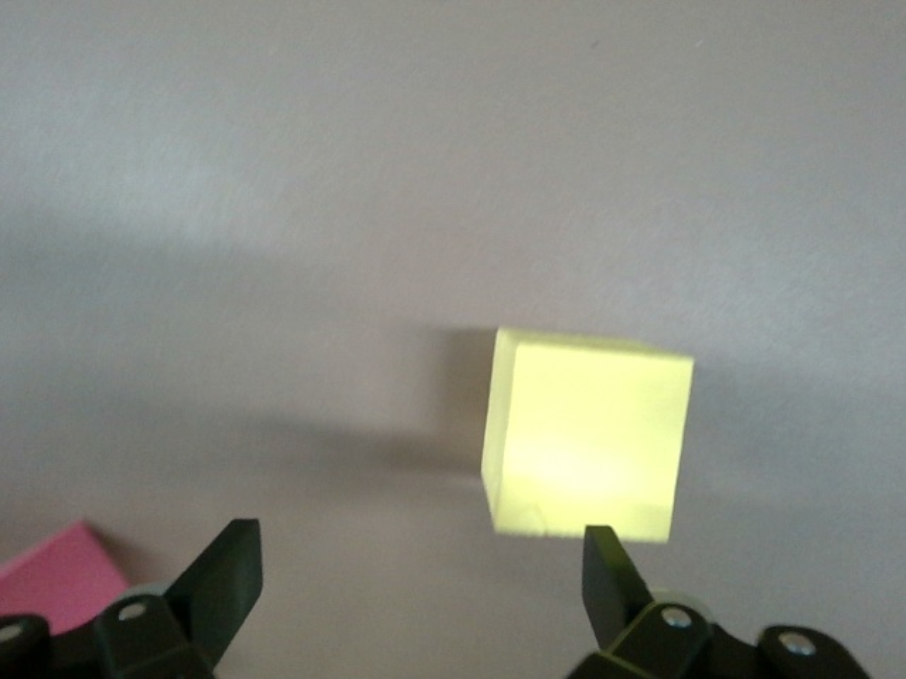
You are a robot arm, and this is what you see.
If the image were wrongly displayed as its mirror image, which way would one look from the lilac-pink block at (64,580) to find the yellow block at (586,410), right or left?
(1) left
(2) right
(1)
To slide the yellow block at (586,410) horizontally in the image until it touches the lilac-pink block at (64,580), which way does the yellow block at (586,410) move, right or left?
(1) left
(2) right
(1)
